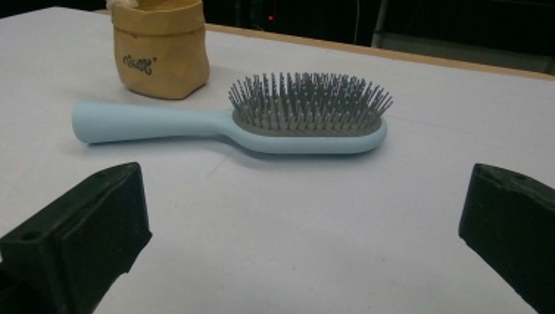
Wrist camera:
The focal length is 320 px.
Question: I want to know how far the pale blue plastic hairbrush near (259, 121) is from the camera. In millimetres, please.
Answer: Its depth is about 216mm.

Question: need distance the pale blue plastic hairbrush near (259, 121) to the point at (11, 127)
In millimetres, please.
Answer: Looks like 202mm.

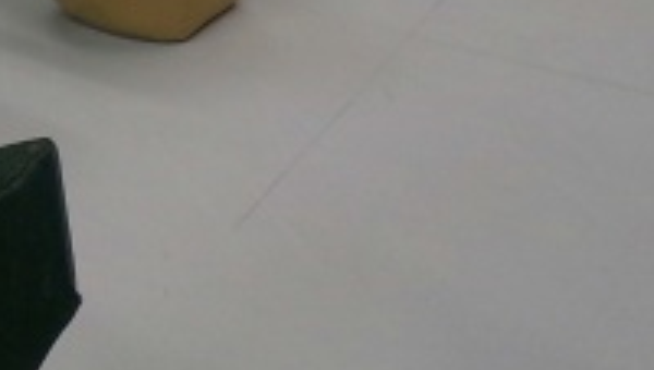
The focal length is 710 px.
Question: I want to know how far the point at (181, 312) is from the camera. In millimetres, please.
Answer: Its depth is about 191mm.

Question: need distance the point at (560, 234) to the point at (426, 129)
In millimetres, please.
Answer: Looks like 63mm.

